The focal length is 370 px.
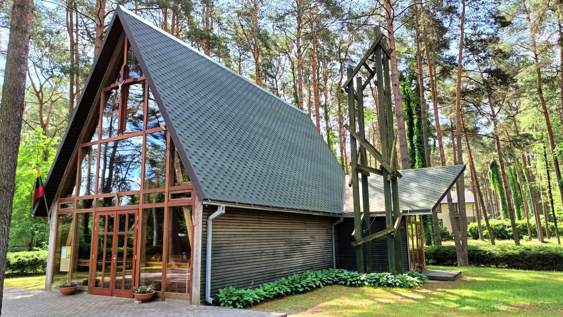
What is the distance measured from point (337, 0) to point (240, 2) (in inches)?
313

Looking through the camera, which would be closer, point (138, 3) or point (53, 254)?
point (53, 254)

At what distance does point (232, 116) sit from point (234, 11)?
43.8ft

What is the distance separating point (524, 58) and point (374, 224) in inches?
528

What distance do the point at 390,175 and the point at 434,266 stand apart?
21.5 ft

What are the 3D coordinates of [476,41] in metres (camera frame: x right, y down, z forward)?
(8.68, -5.19, 16.31)

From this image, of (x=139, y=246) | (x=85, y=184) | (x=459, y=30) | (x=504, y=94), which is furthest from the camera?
(x=504, y=94)

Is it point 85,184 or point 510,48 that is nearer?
point 85,184

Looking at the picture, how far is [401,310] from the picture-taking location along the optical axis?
7.38 metres

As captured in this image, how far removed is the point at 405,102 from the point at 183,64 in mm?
16278

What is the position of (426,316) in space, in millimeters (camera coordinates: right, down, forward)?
(2725, 2974, 6898)

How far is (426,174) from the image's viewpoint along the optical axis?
13.8m

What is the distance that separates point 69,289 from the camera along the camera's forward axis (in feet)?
29.0

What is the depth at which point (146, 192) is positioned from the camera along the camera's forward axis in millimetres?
8469

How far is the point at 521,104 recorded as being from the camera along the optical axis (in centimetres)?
2495

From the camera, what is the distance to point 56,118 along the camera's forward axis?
27.8 m

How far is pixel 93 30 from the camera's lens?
18656 millimetres

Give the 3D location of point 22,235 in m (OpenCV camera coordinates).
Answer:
(-11.19, 3.33, 15.83)

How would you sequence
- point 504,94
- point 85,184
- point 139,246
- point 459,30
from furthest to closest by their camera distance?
point 504,94 > point 459,30 > point 85,184 > point 139,246

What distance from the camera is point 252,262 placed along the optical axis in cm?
888

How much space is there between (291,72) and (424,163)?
10926 mm

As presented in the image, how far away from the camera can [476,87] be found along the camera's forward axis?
18.5 metres

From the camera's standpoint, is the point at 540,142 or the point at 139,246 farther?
the point at 540,142
